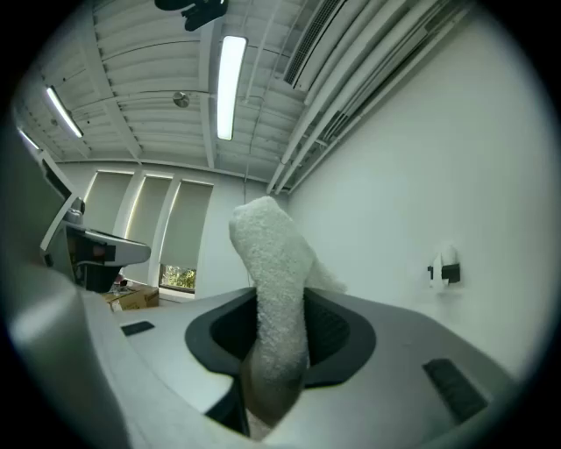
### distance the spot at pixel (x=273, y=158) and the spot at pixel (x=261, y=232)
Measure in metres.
Somewhere around 2.56 m.

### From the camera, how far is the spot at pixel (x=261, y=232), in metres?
0.11 m.

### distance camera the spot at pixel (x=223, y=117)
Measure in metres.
Maybe 1.25 m.

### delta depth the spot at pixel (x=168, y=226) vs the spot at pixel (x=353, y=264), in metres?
Close to 0.99 m.

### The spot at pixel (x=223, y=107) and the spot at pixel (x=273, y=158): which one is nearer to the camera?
The closer one is the spot at pixel (x=223, y=107).

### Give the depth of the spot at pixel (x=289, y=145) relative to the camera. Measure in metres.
Its depth is about 1.63 m.

